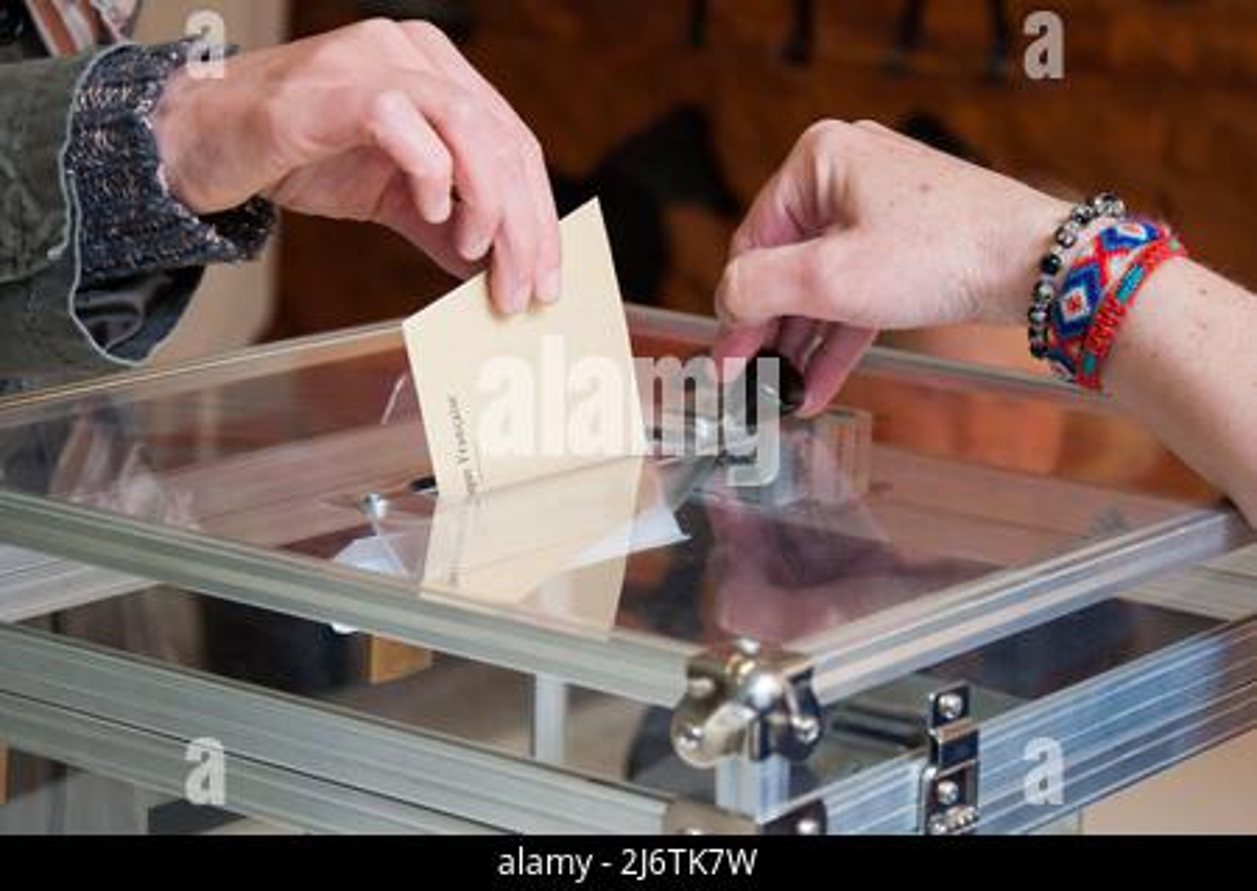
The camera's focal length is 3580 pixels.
> Which of the two, the metal latch @ (951, 766) or the blue and red beaded bracelet @ (1093, 289), is further from the camera?
the blue and red beaded bracelet
> What depth does the camera see the beaded bracelet @ (1057, 261) at?
4.2 feet
> What's the length of the vector from the beaded bracelet @ (1057, 261) to the metal latch @ (951, 766)?
0.9 feet
